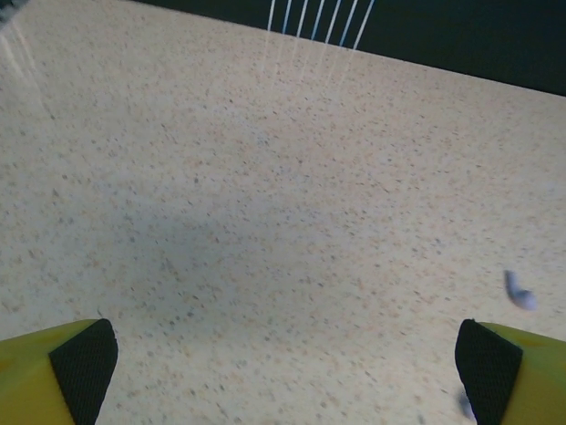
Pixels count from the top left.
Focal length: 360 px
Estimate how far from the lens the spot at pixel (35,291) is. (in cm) Roughly 22.3 cm.
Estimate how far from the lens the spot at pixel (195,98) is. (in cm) Roughly 34.5 cm.
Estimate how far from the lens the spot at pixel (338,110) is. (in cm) Roughly 37.7 cm.
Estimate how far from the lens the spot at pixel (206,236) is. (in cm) Roughly 26.8 cm.
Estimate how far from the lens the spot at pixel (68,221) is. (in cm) Roughly 25.3 cm.
